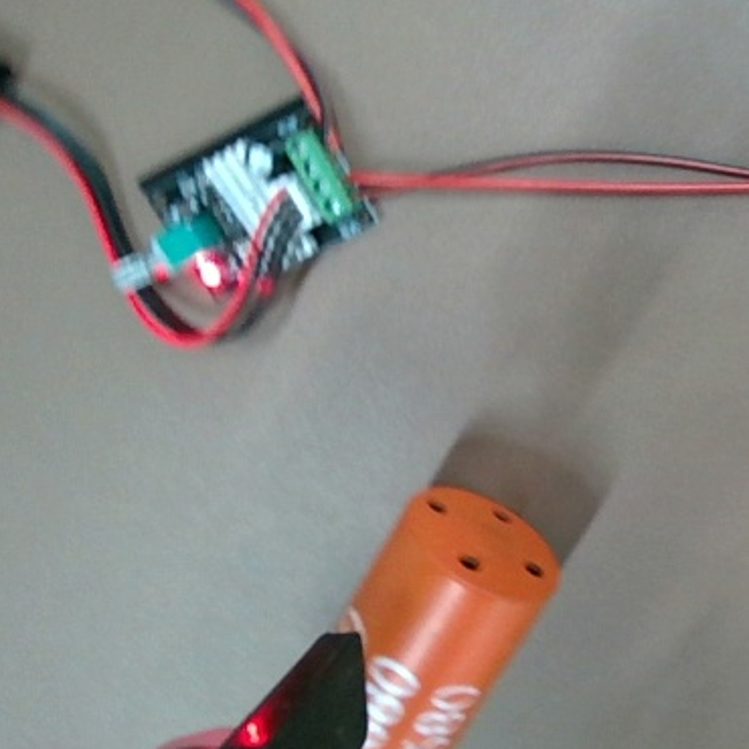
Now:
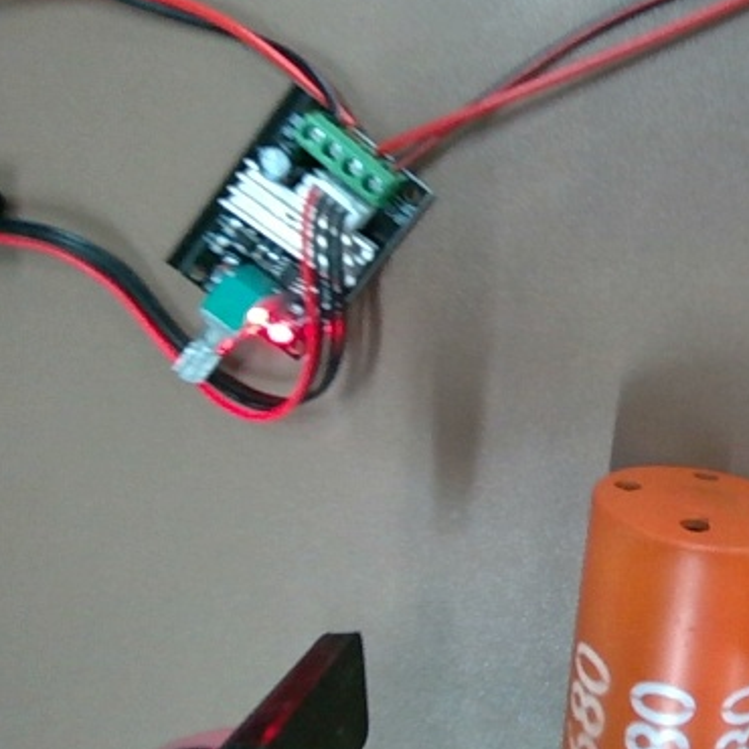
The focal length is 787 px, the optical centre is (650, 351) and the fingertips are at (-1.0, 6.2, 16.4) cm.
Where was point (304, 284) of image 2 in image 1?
[248, 250]
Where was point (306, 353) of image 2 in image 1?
[230, 302]
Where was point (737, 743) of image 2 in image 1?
[437, 722]
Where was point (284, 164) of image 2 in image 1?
[266, 162]
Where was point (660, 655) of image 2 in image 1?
[405, 644]
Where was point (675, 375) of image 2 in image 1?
[511, 428]
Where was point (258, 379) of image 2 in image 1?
[179, 302]
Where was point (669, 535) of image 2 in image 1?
[446, 564]
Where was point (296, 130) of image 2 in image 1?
[287, 137]
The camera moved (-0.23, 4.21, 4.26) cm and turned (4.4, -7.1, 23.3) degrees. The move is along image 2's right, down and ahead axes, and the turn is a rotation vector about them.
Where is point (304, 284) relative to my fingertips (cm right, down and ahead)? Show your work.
Same point in image 1: (248, 250)
Lens distortion: small
Corrected for the turn = (248, 250) rotated by (-4.4, 7.1, -23.3) degrees = (367, 452)
Disparity in y = 452 - 284 = 168 px
Pixels from centre = 452 - 351 = 101 px
Depth = (focal length · move down - pixels from centre · move ahead) / disparity = (787 · 4.21 - 101 · 4.26) / 168 = (3313.27 - 430.26) / 168 = 2883.01 / 168 = 17.2 cm
Right of the camera = (x - centre x) · depth / focal length = (304 - 650) · 17.2 / 787 = -7.6 cm
Down from the camera = (y - centre y) · depth / focal length = (284 - 351) · 17.2 / 787 = -1.5 cm
From the fingertips = (right, down, depth) - fingertips = (-7.6, -1.5, 17.2) - (-1.0, 6.2, 16.4) = (-6.6, -7.7, 0.8) cm
Between the fingers? no
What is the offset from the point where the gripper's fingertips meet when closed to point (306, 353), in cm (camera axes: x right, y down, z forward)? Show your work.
Same point in image 1: (230, 302)
Lens distortion: small
Corrected for the turn = (230, 302) rotated by (-4.4, 7.1, -23.3) degrees = (369, 505)
Disparity in y = 505 - 353 = 152 px
Pixels from centre = 505 - 351 = 154 px
Depth = (focal length · move down - pixels from centre · move ahead) / disparity = (787 · 4.21 - 154 · 4.26) / 152 = (3313.27 - 656.04) / 152 = 2657.23 / 152 = 17.5 cm
Right of the camera = (x - centre x) · depth / focal length = (306 - 650) · 17.5 / 787 = -7.6 cm
Down from the camera = (y - centre y) · depth / focal length = (353 - 351) · 17.5 / 787 = 0.0 cm
From the fingertips = (right, down, depth) - fingertips = (-7.6, 0.0, 17.5) - (-1.0, 6.2, 16.4) = (-6.6, -6.2, 1.1) cm
Between the fingers? no
